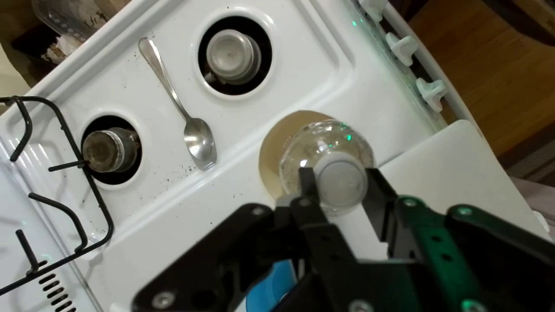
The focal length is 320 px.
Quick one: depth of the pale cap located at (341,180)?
0.159 metres
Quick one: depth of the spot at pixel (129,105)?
0.456 metres
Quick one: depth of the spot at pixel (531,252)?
0.097 metres
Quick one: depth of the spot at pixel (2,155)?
0.480 metres
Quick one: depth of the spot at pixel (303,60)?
0.397 metres
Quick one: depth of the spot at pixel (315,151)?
0.181 metres
